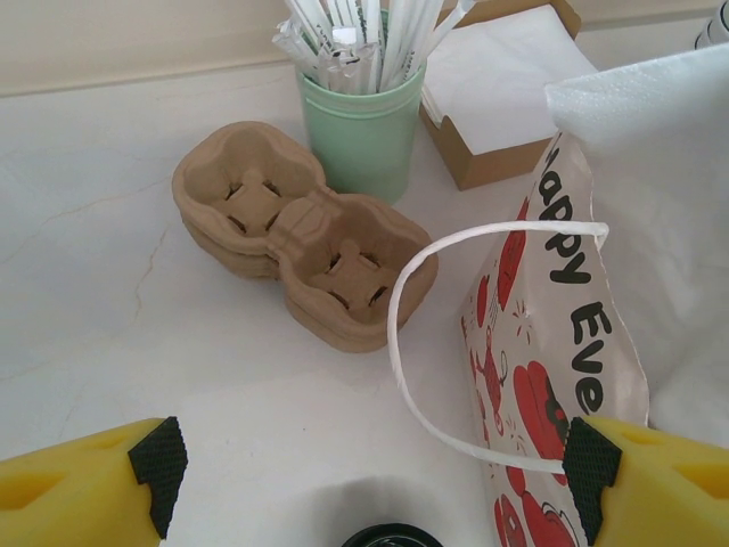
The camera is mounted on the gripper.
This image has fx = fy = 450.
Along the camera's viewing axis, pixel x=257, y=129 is thirty-seven centimetres out.
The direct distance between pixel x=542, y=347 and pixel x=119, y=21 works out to fifty-six centimetres.
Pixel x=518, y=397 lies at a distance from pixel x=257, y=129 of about twenty-eight centimetres.
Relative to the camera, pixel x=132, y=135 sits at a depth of fifty-one centimetres.
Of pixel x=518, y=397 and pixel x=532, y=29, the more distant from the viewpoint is pixel x=532, y=29.
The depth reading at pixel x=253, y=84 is fifty-five centimetres.
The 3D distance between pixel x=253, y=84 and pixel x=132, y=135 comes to fifteen centimetres.
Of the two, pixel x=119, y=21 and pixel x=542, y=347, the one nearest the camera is pixel x=542, y=347.
